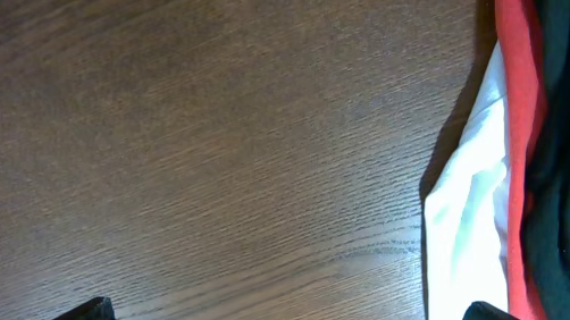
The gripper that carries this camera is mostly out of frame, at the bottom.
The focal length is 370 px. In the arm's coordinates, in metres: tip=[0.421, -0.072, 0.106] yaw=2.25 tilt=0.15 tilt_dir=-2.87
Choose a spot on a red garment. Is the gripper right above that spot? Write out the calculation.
Red garment: at (519, 117)
Spot straight below the gripper: (277, 184)
Gap right in the image ≈ 0.122 m
Gap up in the image ≈ 0.040 m
Image right, in the arm's axes = (cos(yaw), sin(yaw)) = (cos(2.25), sin(2.25)) = (-0.628, 0.778)
Image up, in the arm's axes = (-sin(yaw), cos(yaw)) = (-0.778, -0.628)
Move = gap right × image right + gap up × image up = 0.122 × (-0.628, 0.778) + 0.040 × (-0.778, -0.628) = (-0.108, 0.070) m
Goal = tip + move = (0.421, -0.072) + (-0.108, 0.070) = (0.313, -0.002) m
Distance to move = √((-0.108)² + 0.070²) = 0.129 m
Lined up (within 0.02 m)? 0.129 ≥ 0.02, so no
